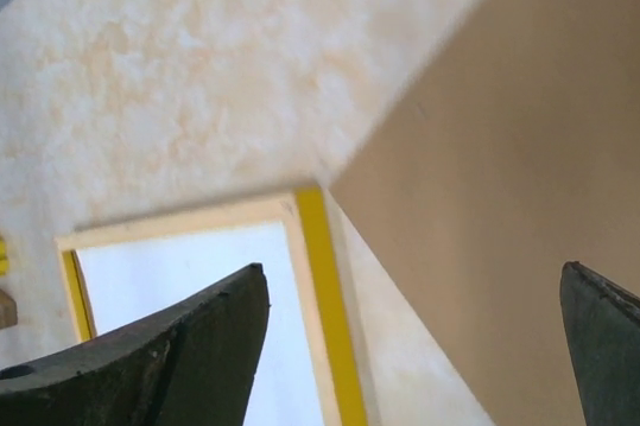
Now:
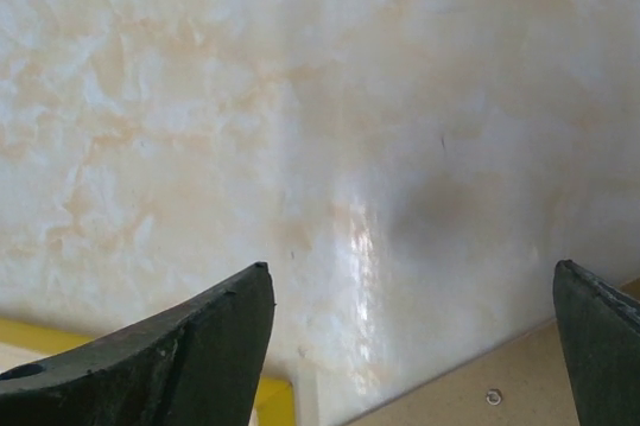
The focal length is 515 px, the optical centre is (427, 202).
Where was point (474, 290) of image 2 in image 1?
[409, 75]
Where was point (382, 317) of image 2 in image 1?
[364, 116]
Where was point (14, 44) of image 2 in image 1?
[138, 25]
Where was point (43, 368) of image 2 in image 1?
on the gripper
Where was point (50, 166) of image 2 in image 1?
[165, 98]
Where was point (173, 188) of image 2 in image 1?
[237, 81]
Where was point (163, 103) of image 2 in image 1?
[225, 28]
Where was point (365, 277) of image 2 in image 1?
[350, 93]
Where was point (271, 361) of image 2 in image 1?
[306, 176]
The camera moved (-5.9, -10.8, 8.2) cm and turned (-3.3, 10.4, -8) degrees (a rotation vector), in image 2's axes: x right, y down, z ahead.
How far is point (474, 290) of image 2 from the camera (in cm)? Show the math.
Match in image 1: (409, 75)
Lens distortion: small
Without the rotation = (409, 75) rotated by (3.3, -10.4, 8) degrees = (334, 32)
Disparity in y = 32 - 290 = -258 px
Pixels from centre = 32 - 202 = -170 px
Depth = (focal length · move down - pixels from centre · move ahead) / disparity = (515 · (-10.8) - (-170) · 8.2) / (-258) = (-5562 - (-1394)) / (-258) = -4168 / (-258) = 16.2 cm
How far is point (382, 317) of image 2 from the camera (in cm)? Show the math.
Match in image 1: (364, 116)
Lens distortion: small
Without the rotation = (364, 116) rotated by (3.3, -10.4, 8) degrees = (280, 66)
Disparity in y = 66 - 317 = -251 px
Pixels from centre = 66 - 202 = -136 px
Depth = (focal length · move down - pixels from centre · move ahead) / disparity = (515 · (-10.8) - (-136) · 8.2) / (-251) = (-5562 - (-1115.2)) / (-251) = -4446.8 / (-251) = 17.7 cm
